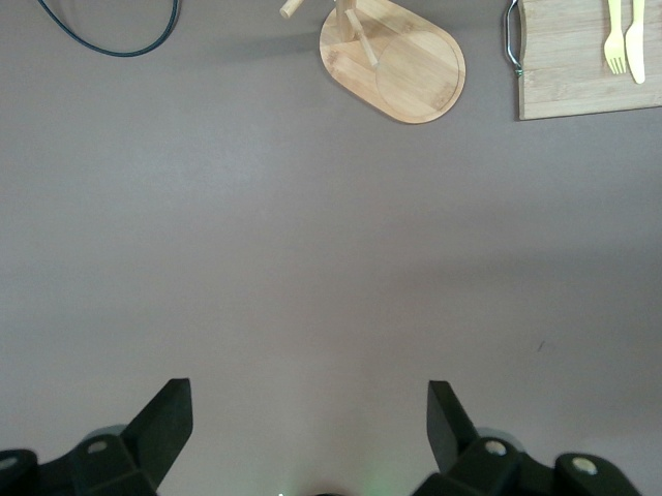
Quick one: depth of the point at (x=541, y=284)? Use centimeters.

63.1 centimeters or so.

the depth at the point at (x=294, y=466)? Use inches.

Around 27.6 inches.

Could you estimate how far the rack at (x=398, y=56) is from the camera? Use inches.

The rack at (x=398, y=56) sits about 22.5 inches away.

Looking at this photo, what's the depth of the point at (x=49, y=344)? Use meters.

I'd say 0.675 meters.

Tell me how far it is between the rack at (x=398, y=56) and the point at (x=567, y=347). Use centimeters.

~52.8 centimeters

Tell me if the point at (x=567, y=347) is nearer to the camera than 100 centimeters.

Yes.

